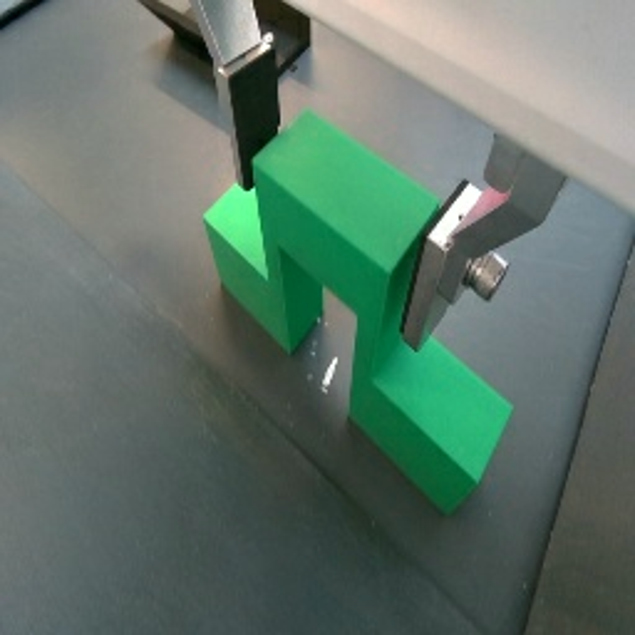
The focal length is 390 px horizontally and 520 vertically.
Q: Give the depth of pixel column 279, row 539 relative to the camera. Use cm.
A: 14.1 cm.
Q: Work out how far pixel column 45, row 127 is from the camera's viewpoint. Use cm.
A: 31.5 cm.
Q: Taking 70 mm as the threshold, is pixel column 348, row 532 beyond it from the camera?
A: Yes.
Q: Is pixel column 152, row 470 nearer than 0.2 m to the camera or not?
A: Yes.
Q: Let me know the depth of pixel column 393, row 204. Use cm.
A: 12.9 cm.
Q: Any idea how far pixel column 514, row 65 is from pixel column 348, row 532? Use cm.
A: 13.8 cm.
